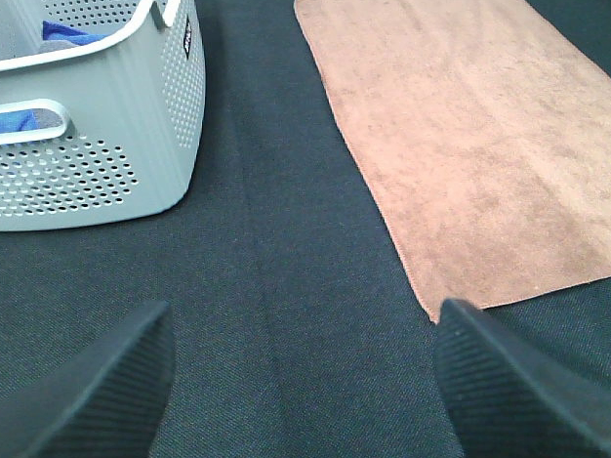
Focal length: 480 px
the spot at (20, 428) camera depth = 6.8 cm
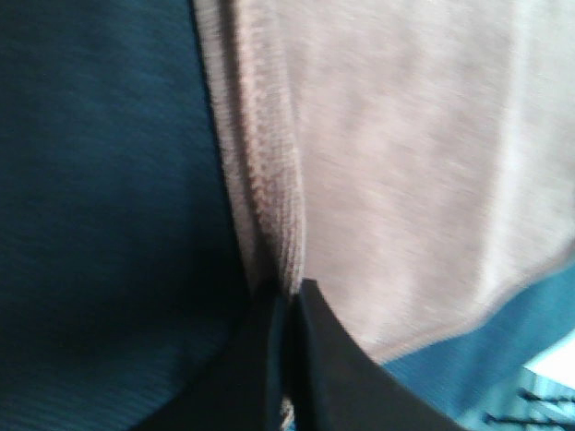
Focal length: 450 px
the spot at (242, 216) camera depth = 11.9 cm
